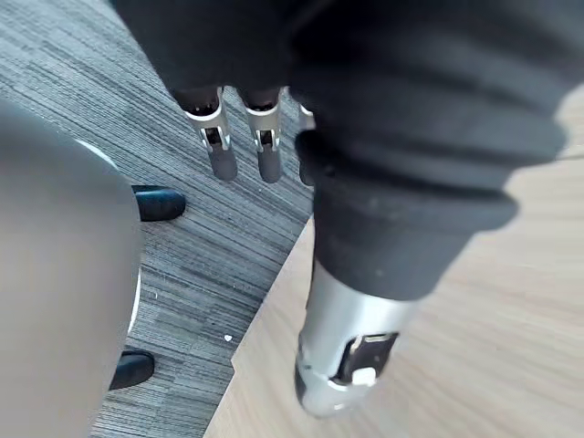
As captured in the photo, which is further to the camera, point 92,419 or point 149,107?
point 149,107

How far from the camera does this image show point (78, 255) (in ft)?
0.32

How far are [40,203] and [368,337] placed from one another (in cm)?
11.1

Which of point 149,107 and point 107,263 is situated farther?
point 149,107

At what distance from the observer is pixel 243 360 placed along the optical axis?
1.965ft

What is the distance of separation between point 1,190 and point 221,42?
0.265 ft

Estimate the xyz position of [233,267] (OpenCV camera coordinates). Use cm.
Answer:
(-14.5, 9.2, 60.3)

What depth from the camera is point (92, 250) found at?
0.10m

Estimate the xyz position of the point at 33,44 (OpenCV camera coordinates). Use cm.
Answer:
(-43.7, -29.8, 44.5)

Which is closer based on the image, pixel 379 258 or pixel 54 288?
pixel 379 258

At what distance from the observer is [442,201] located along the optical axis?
42 mm

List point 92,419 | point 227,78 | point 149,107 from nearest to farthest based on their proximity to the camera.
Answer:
point 227,78 → point 92,419 → point 149,107

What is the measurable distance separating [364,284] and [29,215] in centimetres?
10.4

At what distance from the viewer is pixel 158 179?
1.747ft

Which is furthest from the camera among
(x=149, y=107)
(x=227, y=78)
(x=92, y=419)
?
(x=149, y=107)

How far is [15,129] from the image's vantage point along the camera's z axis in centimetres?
9.6

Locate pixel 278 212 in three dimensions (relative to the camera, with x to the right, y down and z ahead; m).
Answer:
(-0.048, -0.032, 0.641)

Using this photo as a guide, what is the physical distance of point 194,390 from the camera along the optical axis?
1.909ft

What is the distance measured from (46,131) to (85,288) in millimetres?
69

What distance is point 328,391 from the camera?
0.278 feet

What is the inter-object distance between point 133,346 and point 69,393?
0.53 metres

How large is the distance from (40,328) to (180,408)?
2.034 feet

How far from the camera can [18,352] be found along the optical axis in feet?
0.26
